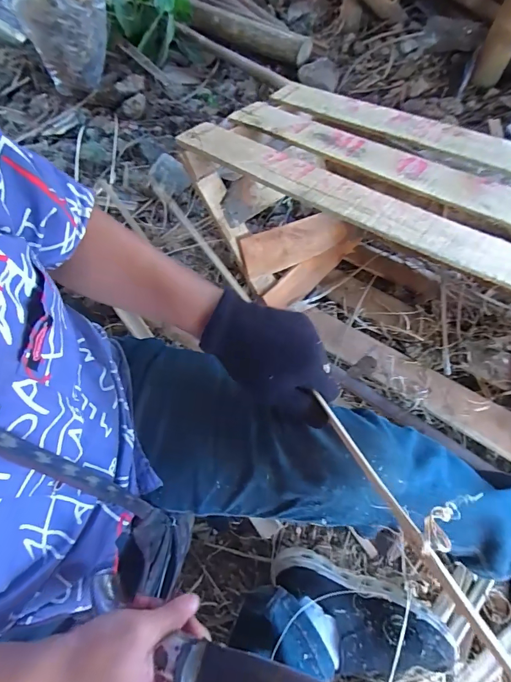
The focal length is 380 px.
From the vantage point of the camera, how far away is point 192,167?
0.618m

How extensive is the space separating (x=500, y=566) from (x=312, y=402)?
0.367 m

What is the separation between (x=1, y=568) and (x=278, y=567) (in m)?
0.411

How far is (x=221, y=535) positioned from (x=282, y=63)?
126.3 cm

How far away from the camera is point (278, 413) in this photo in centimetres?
37.0

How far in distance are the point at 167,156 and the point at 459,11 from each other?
3.515 feet

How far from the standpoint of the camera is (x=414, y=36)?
1.167 metres

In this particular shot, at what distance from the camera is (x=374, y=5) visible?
3.742 feet

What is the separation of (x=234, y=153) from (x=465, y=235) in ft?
1.133

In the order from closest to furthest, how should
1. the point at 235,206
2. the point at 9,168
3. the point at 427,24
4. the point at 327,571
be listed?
the point at 9,168 → the point at 327,571 → the point at 235,206 → the point at 427,24

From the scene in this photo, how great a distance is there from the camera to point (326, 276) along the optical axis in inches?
32.23

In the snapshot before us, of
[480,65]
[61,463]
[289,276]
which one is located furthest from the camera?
[480,65]

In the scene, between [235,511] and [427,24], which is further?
[427,24]

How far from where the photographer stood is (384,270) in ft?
2.758

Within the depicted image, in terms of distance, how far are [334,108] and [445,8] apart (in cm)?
94.8

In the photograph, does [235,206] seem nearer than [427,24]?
Yes

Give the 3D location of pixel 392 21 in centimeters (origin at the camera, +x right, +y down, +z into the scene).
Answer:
(43.4, -100.9, 116.7)

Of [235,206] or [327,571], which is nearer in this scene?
[327,571]

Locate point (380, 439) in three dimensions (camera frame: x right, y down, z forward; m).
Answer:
(0.116, 0.090, 0.353)

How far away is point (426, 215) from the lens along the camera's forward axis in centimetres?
49.5

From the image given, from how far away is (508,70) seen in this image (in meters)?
1.033

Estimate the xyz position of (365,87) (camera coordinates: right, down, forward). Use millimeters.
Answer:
(335, -765, 1126)

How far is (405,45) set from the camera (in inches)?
46.01
